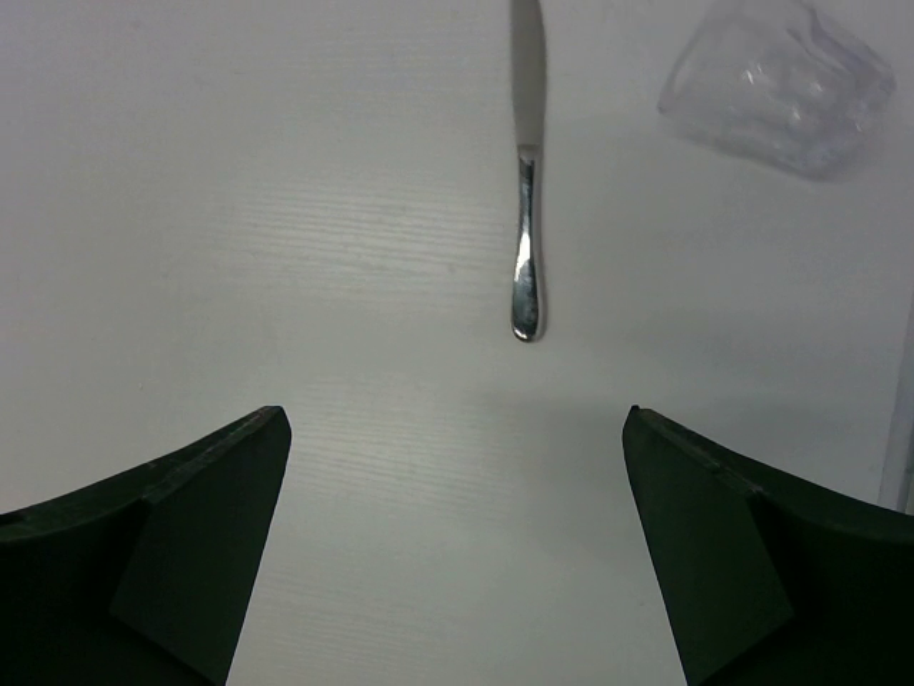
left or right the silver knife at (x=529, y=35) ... right
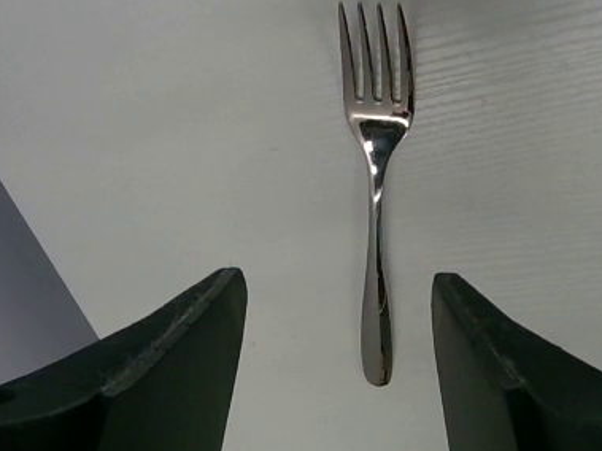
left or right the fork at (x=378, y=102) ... right
